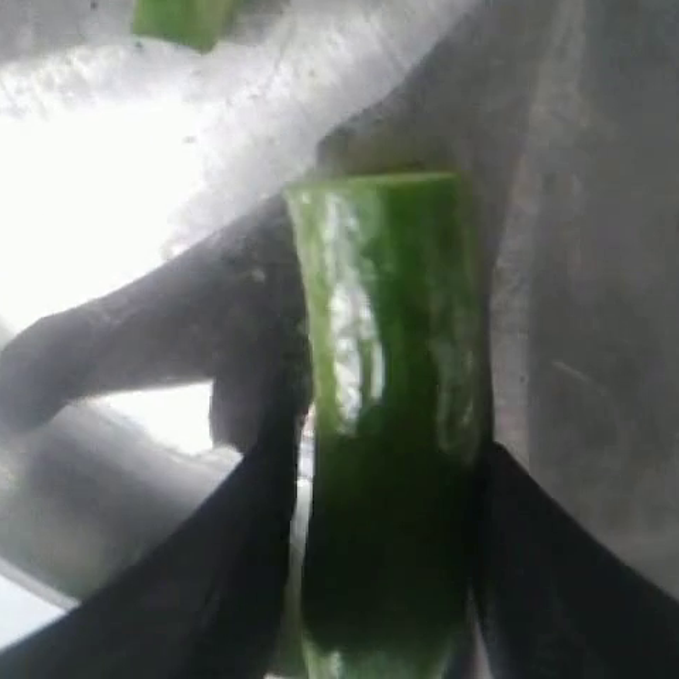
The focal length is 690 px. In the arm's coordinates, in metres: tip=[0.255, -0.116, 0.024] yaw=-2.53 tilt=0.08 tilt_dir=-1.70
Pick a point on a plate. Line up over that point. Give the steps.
Plate: at (668, 283)
Where the gripper would land: (378, 494)
Error right in the picture ≈ 0.046 m
Error up in the picture ≈ 0.036 m
Picture right, in the arm's axes = (cos(yaw), sin(yaw)) = (cos(-2.53), sin(-2.53)) = (-0.819, -0.574)
Picture up, in the arm's axes = (-sin(yaw), cos(yaw)) = (0.574, -0.819)
Move = error right × picture right + error up × picture up = 0.046 × (-0.819, -0.574) + 0.036 × (0.574, -0.819) = (-0.017, -0.056) m
Target = tip + move = (0.255, -0.116) + (-0.017, -0.056) = (0.238, -0.172) m
Length of the move = √((-0.017)² + (-0.056)²) = 0.059 m
Already lined up (within 0.02 m)? 0.059 ≥ 0.02, so no
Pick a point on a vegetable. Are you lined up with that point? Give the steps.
Vegetable: at (385, 313)
Where the gripper would land: (378, 494)
Error right in the picture ≈ -0.001 m
Error up in the picture ≈ 0.039 m
Picture right, in the arm's axes = (cos(yaw), sin(yaw)) = (cos(-2.53), sin(-2.53)) = (-0.819, -0.574)
Picture up, in the arm's axes = (-sin(yaw), cos(yaw)) = (0.574, -0.819)
Move = error right × picture right + error up × picture up = -0.001 × (-0.819, -0.574) + 0.039 × (0.574, -0.819) = (0.023, -0.031) m
Target = tip + move = (0.255, -0.116) + (0.023, -0.031) = (0.278, -0.147) m
Length of the move = √(0.023² + (-0.031)²) = 0.039 m
Lined up (within 0.02 m)? 0.039 ≥ 0.02, so no
